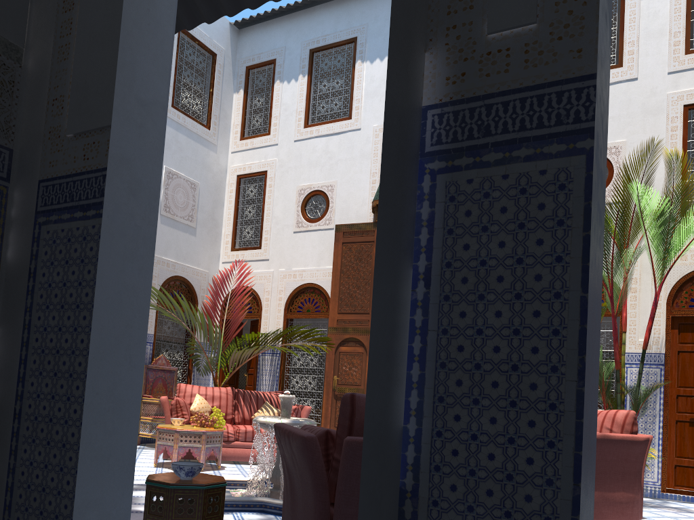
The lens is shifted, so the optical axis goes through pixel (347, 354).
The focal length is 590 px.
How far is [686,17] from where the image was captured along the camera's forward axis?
5.11m

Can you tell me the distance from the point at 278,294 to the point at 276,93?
250 cm

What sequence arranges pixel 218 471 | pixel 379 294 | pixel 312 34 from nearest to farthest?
pixel 379 294 → pixel 218 471 → pixel 312 34

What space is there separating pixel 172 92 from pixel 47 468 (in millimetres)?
6223

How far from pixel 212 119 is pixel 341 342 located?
3283 mm

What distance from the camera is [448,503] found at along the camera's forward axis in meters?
0.98

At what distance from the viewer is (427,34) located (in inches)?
42.5

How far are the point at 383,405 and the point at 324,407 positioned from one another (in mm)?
5422

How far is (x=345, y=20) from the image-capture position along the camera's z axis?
685 cm

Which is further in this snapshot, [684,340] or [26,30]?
[684,340]

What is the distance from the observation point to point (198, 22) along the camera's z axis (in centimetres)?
242

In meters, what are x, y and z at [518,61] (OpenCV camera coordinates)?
(0.29, -0.49, 0.99)

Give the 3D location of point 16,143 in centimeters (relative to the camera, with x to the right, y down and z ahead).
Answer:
(-95, -60, 170)

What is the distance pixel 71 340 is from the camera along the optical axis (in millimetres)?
1488

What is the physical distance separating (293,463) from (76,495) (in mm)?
901

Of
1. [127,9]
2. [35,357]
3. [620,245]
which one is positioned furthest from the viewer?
[620,245]

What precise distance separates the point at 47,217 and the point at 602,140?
54.2 inches

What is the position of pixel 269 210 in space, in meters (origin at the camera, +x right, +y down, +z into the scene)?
(-0.93, -1.72, 7.11)

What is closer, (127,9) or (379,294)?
(379,294)

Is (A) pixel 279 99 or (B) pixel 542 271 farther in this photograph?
(A) pixel 279 99

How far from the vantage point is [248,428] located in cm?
536

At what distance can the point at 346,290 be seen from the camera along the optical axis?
20.9 ft

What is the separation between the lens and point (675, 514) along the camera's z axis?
13.4ft
